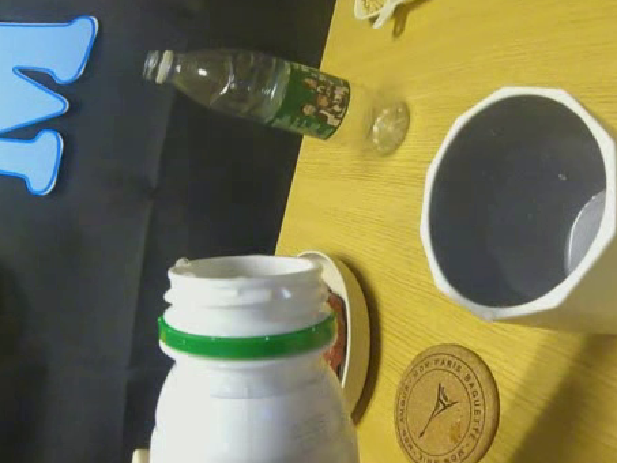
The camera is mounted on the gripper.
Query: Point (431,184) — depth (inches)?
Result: 5.9 inches
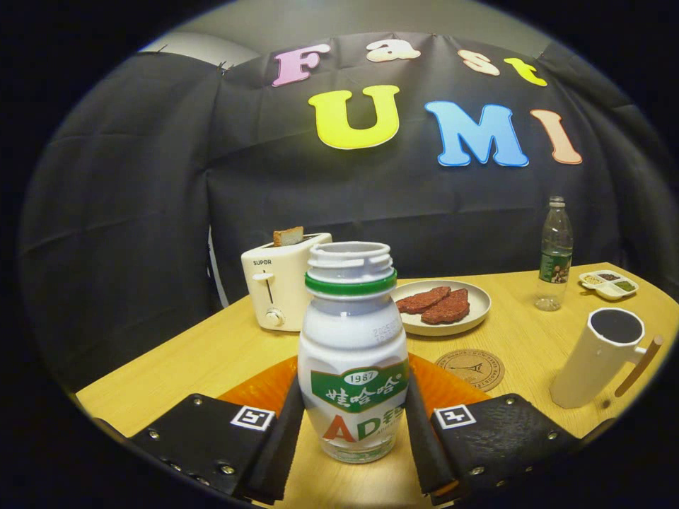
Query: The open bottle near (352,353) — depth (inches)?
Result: 3.5 inches
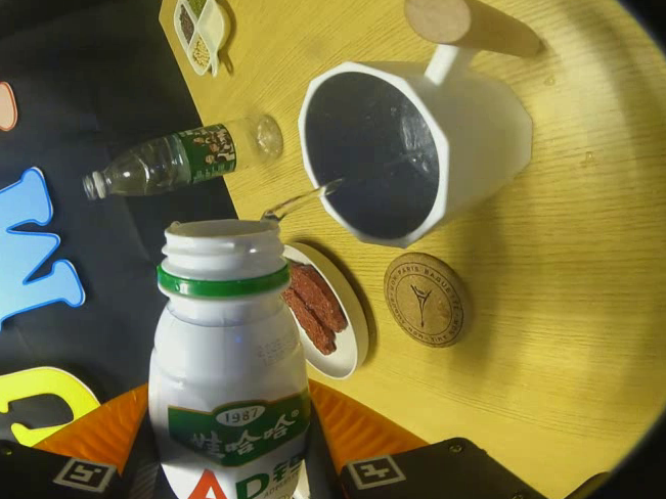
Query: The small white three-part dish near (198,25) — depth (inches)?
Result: 14.2 inches
